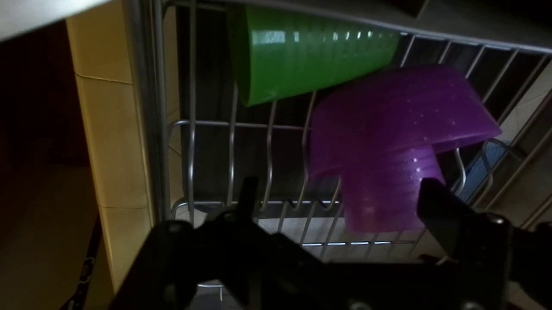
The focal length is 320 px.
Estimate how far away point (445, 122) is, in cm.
16.2
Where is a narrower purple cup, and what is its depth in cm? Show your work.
Location: (384, 198)
Edges: (341, 188), (470, 85)
Size in pixels = √((470 − 341)² + (188 − 85)²) = 165 px
True size ≈ 10.3 cm
Depth = focal length × true size / size in pixels = 320 × 10.3 / 165 = 20.0 cm
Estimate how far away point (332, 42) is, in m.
0.15
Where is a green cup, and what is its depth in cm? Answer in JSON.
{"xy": [319, 55], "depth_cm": 15.3}
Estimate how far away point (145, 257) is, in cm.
9.4
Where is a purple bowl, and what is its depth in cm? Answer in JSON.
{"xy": [396, 112], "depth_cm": 17.0}
